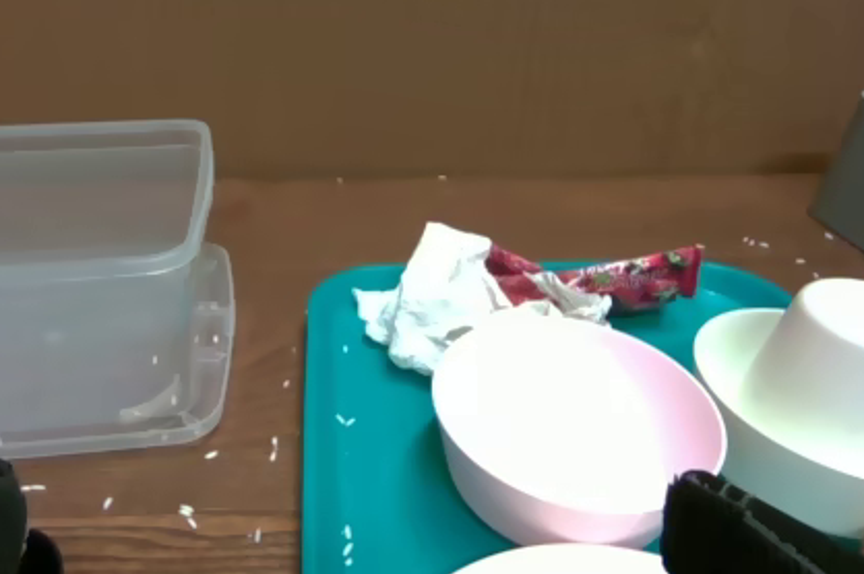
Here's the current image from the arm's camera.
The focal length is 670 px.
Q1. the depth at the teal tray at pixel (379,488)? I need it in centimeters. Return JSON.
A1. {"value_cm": 30.5}

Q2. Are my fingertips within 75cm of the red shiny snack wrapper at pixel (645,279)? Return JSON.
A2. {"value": true}

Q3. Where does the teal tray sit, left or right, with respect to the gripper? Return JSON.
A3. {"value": "right"}

